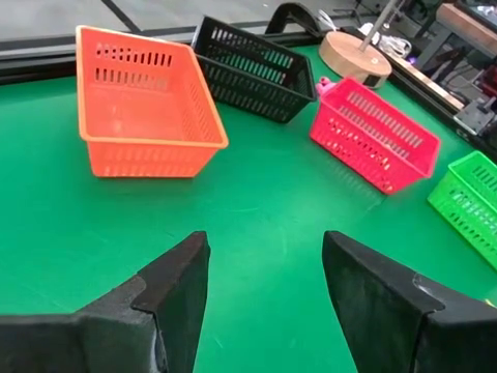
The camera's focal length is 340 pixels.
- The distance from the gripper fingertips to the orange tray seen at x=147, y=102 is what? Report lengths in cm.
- 30.0 cm.
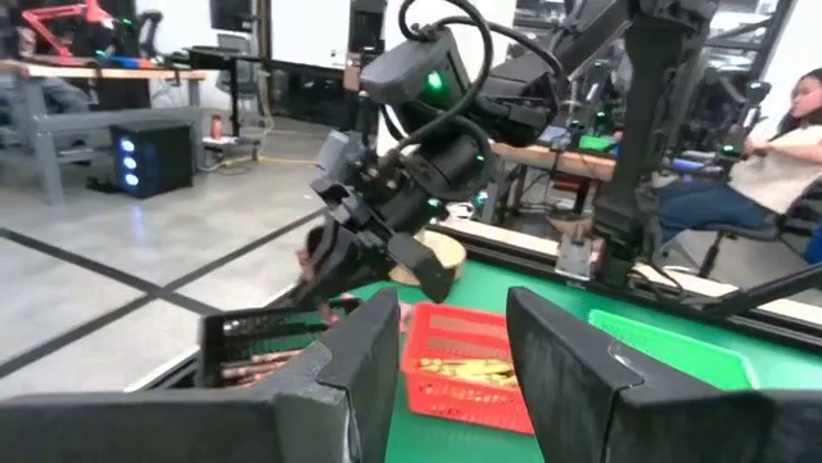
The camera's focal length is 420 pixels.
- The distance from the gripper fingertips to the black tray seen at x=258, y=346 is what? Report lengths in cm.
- 34.1 cm.
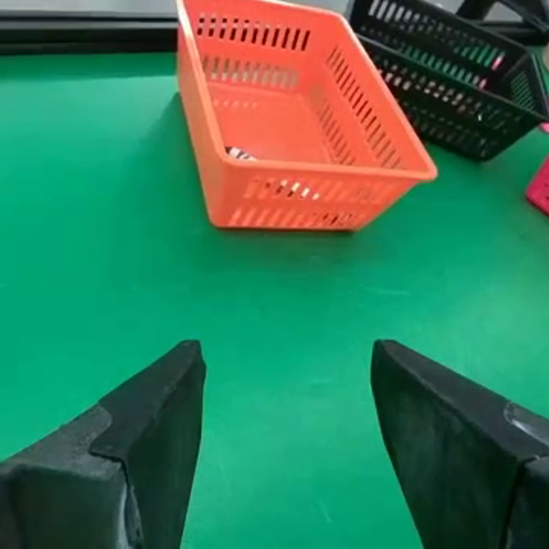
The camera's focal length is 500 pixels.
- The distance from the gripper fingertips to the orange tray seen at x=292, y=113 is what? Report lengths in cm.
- 25.9 cm.
